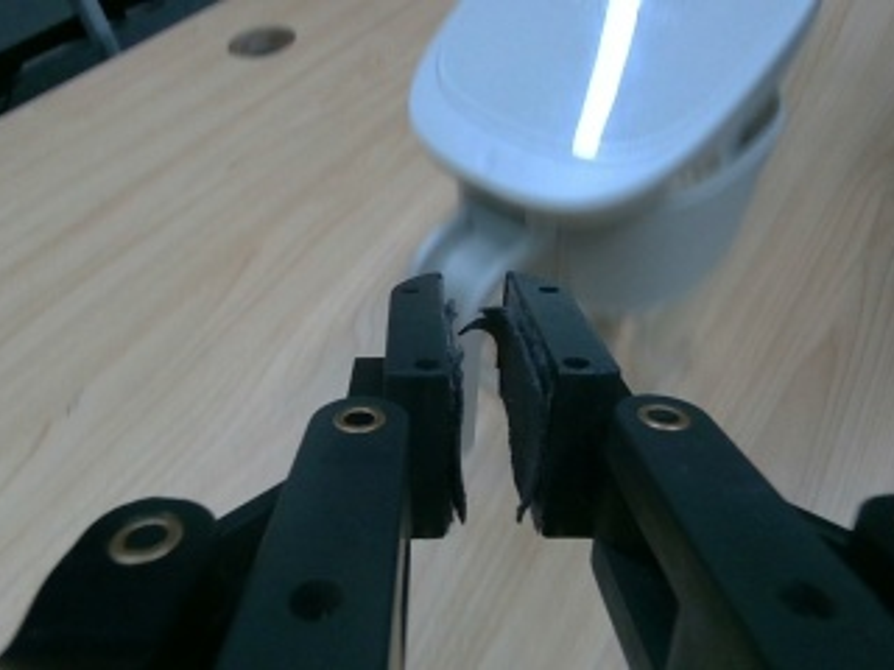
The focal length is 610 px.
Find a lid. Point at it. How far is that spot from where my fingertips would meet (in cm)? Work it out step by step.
Where the fingertips would meet: at (484, 346), depth ≈ 11.2 cm
Lid: at (576, 93), depth ≈ 13.1 cm
Forward = object depth − fingertip depth = 13.1 − 11.2 = 1.9 cm
Right of the fingertips ≈ 2.2 cm
Down from the fingertips ≈ -5.5 cm
Distance = √(forward² + right² + down²) = √(1.9² + 2.2² + (-5.5)²) = 6.2 cm
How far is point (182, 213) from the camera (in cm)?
31.4
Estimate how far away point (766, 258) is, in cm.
26.1
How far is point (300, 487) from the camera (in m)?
0.066
